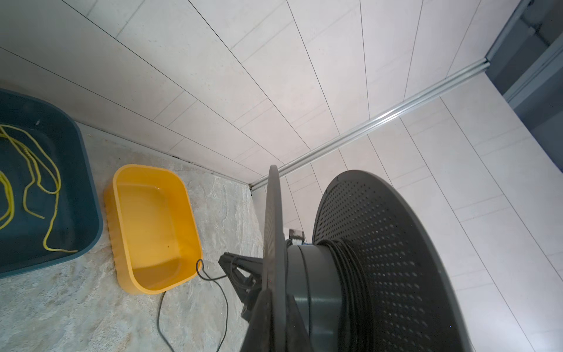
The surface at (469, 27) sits 51.1 centimeters from the camera.
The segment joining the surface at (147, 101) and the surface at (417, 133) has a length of 86.7 centimeters.
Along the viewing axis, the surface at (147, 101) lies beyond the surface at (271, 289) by 35.7 centimeters.
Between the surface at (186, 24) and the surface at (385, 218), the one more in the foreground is the surface at (385, 218).
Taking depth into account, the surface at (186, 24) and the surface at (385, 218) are 41.5 centimeters apart.
